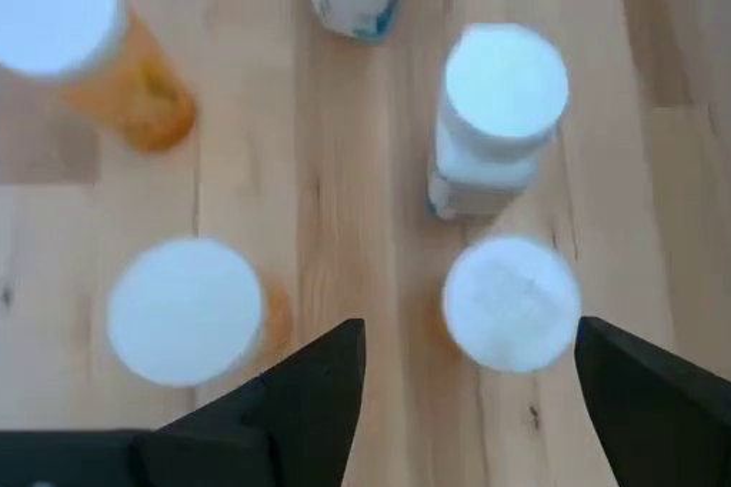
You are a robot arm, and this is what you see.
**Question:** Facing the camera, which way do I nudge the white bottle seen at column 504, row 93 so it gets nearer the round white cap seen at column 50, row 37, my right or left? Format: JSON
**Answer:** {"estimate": "right"}

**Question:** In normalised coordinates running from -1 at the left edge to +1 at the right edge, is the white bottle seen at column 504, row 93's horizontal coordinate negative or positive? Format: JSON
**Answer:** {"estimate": "positive"}

